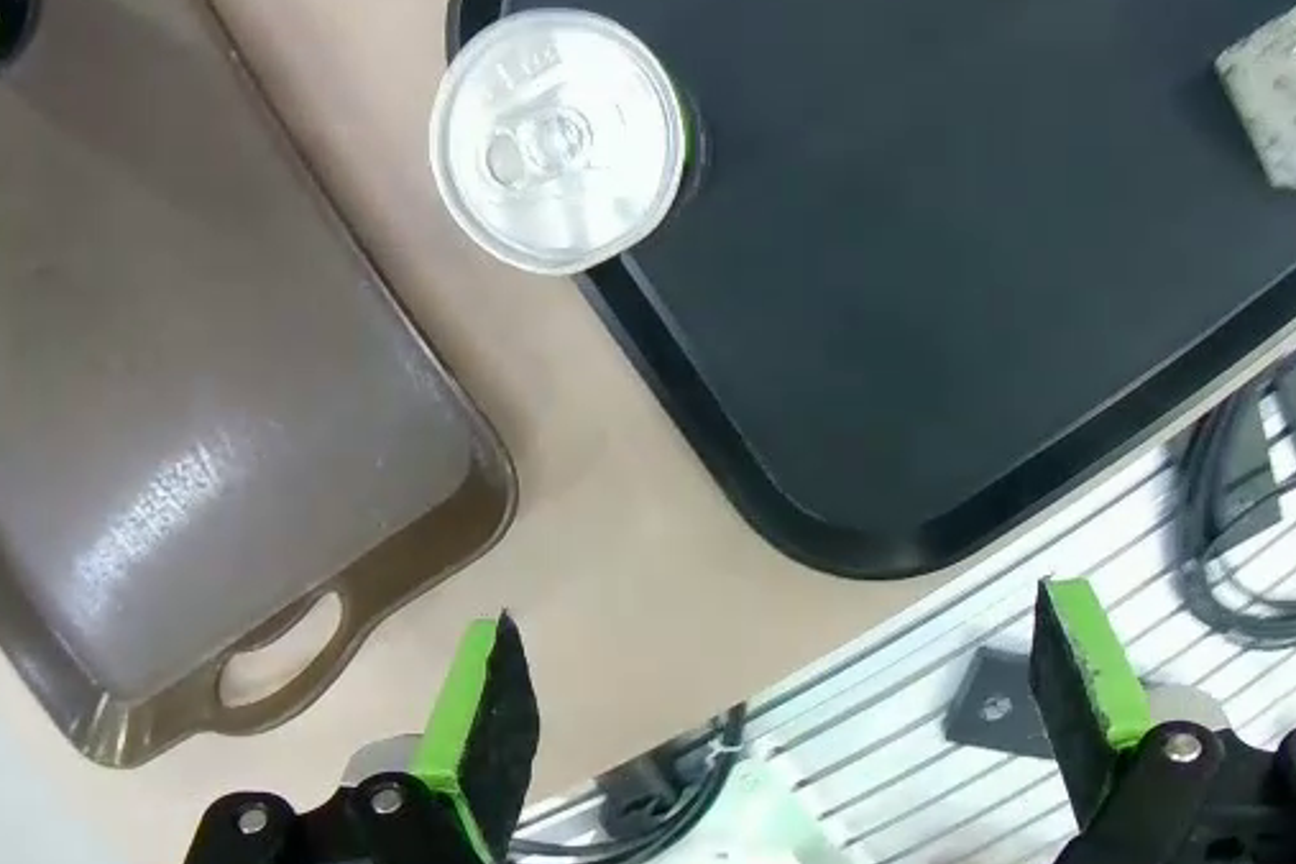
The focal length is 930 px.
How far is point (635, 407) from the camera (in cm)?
31.7
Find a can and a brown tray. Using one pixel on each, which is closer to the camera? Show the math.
Can: at (563, 131), depth ≈ 17.8 cm
Brown tray: at (192, 430), depth ≈ 31.5 cm
Depths: 17.8 < 31.5
Closer: can
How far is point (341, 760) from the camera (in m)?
0.35
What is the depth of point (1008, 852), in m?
0.54
